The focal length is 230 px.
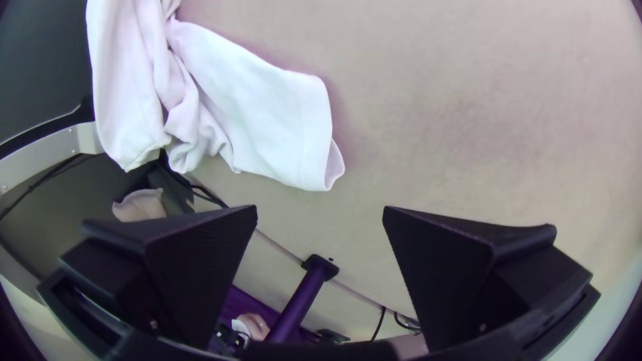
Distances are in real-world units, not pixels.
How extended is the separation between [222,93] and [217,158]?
108 mm

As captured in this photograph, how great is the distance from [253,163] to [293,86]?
10.2 centimetres

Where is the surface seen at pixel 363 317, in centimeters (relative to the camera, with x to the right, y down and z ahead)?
(8.0, 31.2, 35.1)

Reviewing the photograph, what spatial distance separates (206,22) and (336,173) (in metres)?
0.21

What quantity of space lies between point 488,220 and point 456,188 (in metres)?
0.05

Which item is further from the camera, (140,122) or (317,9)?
(140,122)

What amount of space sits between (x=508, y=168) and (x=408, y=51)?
127 mm

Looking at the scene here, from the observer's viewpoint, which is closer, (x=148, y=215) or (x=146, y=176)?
(x=148, y=215)

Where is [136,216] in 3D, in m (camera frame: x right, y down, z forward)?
(-1.567, 0.540, 1.423)

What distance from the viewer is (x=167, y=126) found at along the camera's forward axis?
0.20 meters

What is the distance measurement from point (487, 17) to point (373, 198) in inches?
7.39

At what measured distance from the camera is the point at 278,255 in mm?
342

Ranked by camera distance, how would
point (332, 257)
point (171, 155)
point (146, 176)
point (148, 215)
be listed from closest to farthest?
point (171, 155), point (332, 257), point (148, 215), point (146, 176)

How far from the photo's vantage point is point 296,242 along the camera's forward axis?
0.989ft

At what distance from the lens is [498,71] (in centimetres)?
12.0

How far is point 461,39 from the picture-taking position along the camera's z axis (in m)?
0.12

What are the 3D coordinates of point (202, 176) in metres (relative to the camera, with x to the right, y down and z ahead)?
(-0.187, 0.036, 0.327)

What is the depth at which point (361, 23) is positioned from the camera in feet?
0.48

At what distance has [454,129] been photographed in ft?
0.51

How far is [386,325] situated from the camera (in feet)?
1.11

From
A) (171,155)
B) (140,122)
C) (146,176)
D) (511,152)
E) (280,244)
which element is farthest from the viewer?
(146,176)

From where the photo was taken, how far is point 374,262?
10.14 inches

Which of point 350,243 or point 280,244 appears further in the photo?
point 280,244
